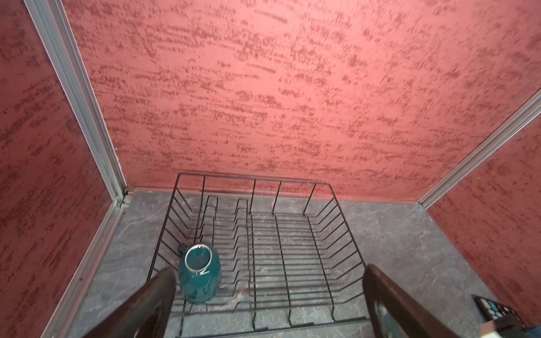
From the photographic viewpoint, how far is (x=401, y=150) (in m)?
0.642

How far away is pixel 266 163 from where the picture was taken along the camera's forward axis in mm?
600

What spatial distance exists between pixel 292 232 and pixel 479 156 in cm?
73.9

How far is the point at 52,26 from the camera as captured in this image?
31.1cm

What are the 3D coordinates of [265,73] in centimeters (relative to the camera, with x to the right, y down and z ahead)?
(-0.6, -19.5, 42.1)

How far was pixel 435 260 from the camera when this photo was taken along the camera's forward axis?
64.4cm

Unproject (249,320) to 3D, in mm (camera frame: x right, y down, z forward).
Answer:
(-42, 309, 409)

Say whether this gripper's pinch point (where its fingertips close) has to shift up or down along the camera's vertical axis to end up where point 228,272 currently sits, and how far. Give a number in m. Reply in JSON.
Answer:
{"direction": "down", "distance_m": 0.191}

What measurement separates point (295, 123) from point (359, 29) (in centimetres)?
22.8

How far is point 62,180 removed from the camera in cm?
38.0

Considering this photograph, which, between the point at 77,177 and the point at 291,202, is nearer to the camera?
the point at 77,177

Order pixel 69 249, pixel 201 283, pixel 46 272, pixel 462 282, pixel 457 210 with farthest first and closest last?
1. pixel 457 210
2. pixel 462 282
3. pixel 69 249
4. pixel 46 272
5. pixel 201 283

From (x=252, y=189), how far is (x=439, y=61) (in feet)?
1.976

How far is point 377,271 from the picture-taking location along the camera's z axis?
0.087 metres

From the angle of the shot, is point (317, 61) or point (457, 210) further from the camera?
point (457, 210)

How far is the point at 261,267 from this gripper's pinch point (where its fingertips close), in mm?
442

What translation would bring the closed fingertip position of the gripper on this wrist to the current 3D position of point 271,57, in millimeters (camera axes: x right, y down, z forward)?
(5, -269, 305)

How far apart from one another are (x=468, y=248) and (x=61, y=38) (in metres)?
1.285

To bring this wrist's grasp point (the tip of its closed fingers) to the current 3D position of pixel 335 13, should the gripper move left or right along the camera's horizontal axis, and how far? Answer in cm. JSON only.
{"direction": "right", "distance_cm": 12.9}

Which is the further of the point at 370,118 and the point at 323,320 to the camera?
the point at 370,118

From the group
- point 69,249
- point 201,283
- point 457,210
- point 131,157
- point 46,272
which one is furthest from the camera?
point 457,210

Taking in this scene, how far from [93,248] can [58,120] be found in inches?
11.80

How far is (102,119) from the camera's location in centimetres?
44.3

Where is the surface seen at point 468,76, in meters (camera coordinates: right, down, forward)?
(0.519, -0.223, 0.492)

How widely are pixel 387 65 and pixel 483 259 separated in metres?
0.764

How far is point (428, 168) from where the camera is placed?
28.66 inches

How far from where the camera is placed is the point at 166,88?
419 mm
